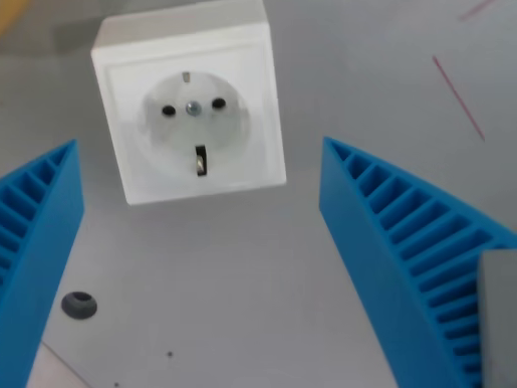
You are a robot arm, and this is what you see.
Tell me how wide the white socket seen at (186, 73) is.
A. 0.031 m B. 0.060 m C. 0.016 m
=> B. 0.060 m
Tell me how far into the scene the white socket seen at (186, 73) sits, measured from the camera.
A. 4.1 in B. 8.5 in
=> B. 8.5 in
